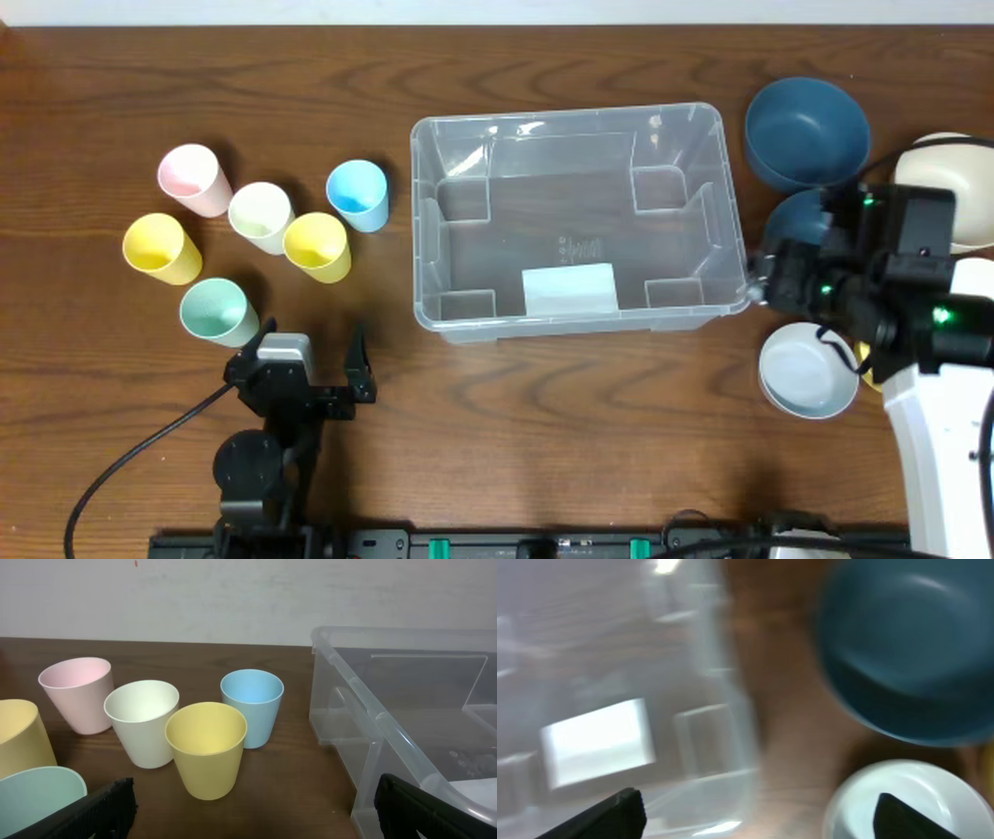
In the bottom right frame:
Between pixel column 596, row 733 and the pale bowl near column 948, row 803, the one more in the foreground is the pale bowl near column 948, row 803.
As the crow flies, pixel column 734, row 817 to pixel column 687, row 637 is 18.5 centimetres.
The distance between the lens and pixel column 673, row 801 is 30.0 centimetres.
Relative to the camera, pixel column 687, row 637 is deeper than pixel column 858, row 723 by 4.1 centimetres.
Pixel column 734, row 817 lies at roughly 28.5 centimetres from the camera.
